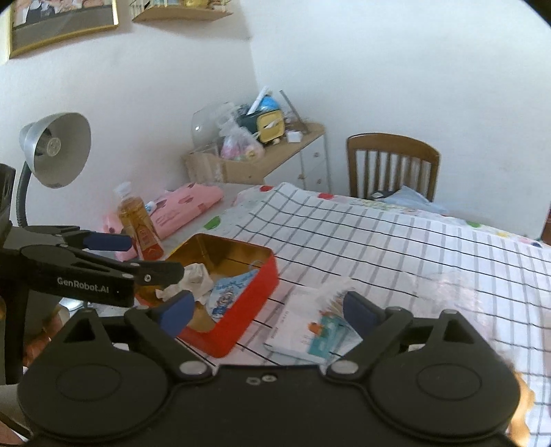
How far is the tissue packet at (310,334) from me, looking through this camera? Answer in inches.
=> About 12.5 in.
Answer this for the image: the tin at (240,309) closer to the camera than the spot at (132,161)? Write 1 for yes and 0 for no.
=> 1
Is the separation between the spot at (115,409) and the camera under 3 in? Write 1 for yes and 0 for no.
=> 1
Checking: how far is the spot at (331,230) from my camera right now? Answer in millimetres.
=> The depth is 533 mm.
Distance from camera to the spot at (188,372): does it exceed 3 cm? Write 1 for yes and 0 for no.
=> 1
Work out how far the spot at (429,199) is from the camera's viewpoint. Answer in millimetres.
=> It's about 939 mm away.
